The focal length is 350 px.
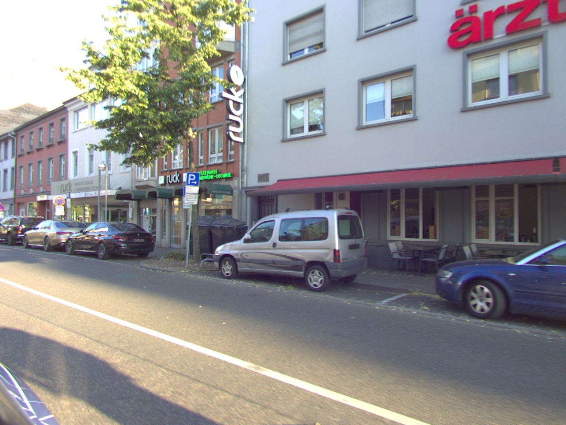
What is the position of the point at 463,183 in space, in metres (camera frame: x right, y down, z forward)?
(4.27, -0.67, 8.15)

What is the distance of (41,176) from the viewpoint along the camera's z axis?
103 feet

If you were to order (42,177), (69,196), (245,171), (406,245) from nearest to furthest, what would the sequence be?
(406,245) → (245,171) → (69,196) → (42,177)

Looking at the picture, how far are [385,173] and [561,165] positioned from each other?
14.6 feet

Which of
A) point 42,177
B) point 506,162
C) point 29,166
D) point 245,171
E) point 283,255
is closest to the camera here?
point 283,255

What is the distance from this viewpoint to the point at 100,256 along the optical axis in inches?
534

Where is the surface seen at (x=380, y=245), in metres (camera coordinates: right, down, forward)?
(3.19, 1.06, 11.37)

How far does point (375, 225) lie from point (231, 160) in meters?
7.54

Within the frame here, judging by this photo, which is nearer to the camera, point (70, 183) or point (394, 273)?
point (394, 273)

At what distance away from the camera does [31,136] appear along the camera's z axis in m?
32.7

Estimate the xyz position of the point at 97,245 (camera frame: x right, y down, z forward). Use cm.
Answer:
(-710, 124, 1385)

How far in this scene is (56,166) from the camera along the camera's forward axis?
93.8ft

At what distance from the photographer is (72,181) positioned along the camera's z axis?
23.6 meters

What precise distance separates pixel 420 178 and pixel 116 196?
16508mm

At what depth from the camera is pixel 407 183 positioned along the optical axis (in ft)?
29.5

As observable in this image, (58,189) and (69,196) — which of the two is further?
(58,189)

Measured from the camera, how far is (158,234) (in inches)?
761

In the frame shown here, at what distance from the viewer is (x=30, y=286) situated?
785 cm

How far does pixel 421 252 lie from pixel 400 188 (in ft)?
8.43

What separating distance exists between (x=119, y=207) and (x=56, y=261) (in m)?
11.5

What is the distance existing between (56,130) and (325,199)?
25.8 m

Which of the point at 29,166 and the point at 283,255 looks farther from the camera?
the point at 29,166

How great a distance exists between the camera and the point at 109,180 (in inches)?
815
